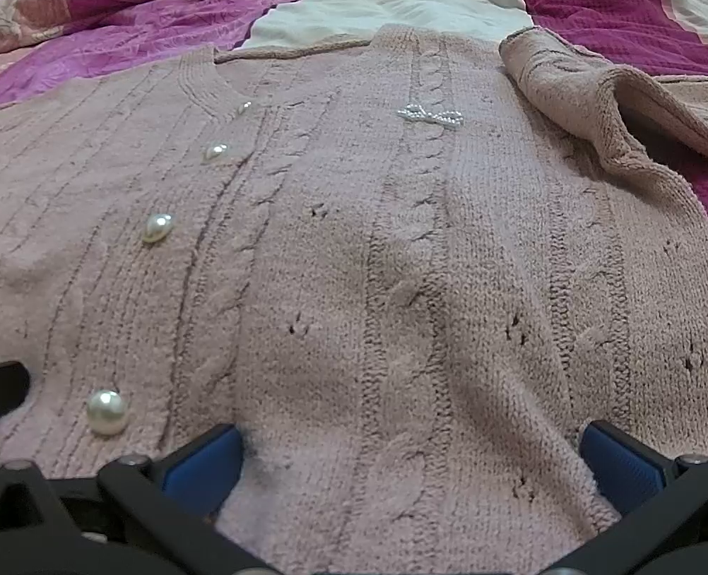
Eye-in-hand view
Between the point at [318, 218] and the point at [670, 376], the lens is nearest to the point at [670, 376].
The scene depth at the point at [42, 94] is 38.5 cm.
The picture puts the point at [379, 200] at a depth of 19.6 cm.
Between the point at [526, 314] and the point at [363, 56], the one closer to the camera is the point at [526, 314].
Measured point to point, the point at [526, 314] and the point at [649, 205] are 9.1 cm apart.
